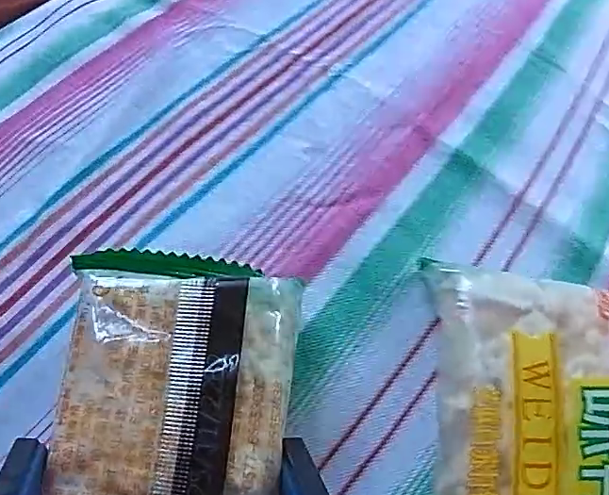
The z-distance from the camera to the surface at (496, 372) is 4.8 in.
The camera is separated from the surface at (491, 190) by 6.7 in.
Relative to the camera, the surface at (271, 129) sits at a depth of 6.8 in.
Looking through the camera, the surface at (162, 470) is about 3.9 in away.
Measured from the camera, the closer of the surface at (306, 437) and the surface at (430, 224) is the surface at (306, 437).
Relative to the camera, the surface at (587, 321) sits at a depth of 5.0 in.
